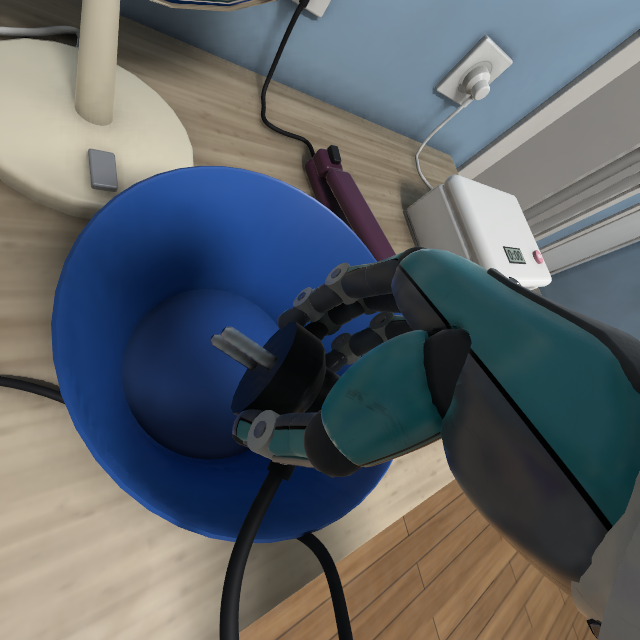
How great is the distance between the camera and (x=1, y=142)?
211 mm

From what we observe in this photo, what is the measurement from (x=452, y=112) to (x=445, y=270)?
0.647m

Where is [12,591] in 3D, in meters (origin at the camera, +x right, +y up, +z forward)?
(-0.154, -0.136, 0.167)

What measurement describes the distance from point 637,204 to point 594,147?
40.3 cm

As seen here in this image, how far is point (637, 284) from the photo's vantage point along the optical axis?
7.376ft

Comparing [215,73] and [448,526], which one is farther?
[448,526]

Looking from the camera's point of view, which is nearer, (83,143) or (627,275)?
(83,143)

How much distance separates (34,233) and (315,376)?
23.7 cm

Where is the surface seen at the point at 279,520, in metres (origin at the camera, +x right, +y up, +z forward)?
(-0.019, -0.094, 0.155)

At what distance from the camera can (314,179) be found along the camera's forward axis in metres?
0.390

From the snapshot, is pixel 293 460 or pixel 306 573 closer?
pixel 293 460

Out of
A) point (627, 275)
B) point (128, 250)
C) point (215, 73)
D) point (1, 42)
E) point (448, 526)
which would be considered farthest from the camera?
point (627, 275)

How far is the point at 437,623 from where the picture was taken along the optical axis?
3.919ft

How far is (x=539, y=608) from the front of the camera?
153.6 centimetres

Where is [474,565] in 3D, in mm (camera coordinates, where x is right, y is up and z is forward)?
(648, -1030, 1391)

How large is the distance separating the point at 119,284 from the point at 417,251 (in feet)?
0.557

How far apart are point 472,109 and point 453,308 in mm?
681

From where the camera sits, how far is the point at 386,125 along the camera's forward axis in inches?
22.19

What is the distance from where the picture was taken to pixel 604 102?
3.814 ft

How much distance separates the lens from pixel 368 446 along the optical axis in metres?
0.062

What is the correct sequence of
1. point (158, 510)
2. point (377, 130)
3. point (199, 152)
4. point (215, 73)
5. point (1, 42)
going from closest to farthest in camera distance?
point (158, 510), point (1, 42), point (199, 152), point (215, 73), point (377, 130)

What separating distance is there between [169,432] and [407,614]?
136.6 cm

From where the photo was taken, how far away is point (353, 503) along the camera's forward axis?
16.8 cm
